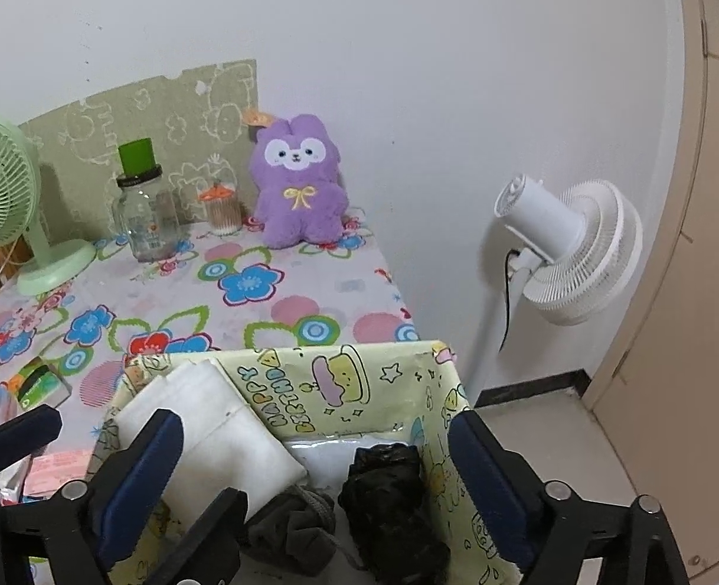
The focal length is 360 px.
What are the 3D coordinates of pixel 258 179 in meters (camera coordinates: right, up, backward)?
(-0.148, 0.173, -0.517)

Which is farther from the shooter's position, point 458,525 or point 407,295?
point 407,295

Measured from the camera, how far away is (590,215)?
1.781ft

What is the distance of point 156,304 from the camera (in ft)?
1.326

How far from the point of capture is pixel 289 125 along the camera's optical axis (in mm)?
540

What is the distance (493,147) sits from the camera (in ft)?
2.119

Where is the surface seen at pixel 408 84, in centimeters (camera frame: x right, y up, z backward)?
(9.4, 36.1, -55.8)

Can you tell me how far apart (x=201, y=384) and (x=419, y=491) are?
140 mm

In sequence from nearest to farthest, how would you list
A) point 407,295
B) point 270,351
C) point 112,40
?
point 270,351 → point 112,40 → point 407,295

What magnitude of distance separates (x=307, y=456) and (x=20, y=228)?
528 mm

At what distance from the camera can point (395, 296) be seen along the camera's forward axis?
42.6cm

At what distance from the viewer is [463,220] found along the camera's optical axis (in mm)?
728

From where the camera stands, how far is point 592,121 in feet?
2.068

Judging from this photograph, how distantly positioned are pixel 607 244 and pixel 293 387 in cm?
52.8

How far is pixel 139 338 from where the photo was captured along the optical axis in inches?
13.80

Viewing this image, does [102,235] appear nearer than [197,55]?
No

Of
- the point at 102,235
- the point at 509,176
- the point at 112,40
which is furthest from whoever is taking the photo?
the point at 509,176

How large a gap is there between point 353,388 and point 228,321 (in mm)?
218

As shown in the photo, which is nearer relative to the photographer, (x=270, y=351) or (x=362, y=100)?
(x=270, y=351)

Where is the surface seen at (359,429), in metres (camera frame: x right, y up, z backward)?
(0.002, -0.094, -0.239)

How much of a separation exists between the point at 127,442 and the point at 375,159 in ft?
1.944

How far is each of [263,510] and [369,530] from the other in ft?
0.193

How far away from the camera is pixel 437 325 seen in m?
0.875
